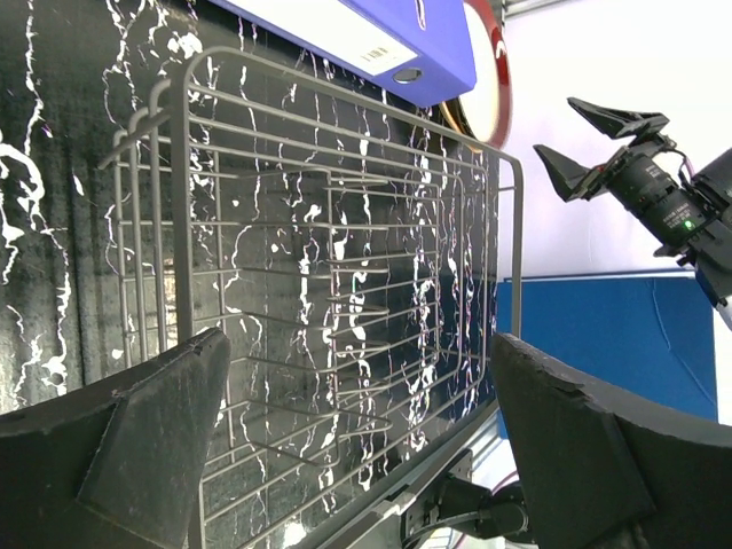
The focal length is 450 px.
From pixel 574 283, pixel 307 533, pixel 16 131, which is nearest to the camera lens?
pixel 16 131

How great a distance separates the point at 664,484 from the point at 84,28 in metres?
0.30

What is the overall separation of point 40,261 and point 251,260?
5.29 inches

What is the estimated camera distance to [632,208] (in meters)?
0.53

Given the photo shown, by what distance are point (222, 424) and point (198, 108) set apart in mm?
217

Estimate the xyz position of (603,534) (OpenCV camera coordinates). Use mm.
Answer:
(43, 47, 79)

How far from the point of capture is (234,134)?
31.4 cm

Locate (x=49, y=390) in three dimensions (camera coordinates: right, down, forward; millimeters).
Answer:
(-163, 60, 228)

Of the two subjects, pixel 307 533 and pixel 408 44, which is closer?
pixel 408 44

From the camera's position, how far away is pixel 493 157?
28.56 inches

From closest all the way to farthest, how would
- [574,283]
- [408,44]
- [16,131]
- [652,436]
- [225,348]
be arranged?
[652,436] → [225,348] → [16,131] → [408,44] → [574,283]

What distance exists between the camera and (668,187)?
19.71 inches

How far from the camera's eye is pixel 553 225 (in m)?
0.79

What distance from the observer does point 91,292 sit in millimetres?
242

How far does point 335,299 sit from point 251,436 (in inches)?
5.33

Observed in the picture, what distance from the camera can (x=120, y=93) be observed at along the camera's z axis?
0.25 meters

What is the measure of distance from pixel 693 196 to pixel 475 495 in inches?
17.19

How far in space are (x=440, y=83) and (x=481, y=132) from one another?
0.671 feet

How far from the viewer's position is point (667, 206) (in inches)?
19.61

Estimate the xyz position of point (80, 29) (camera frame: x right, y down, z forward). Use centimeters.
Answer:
(-15.0, -12.9, 23.4)

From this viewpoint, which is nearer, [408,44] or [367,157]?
[408,44]

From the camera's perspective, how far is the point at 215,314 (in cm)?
30.9

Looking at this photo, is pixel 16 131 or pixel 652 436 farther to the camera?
pixel 16 131
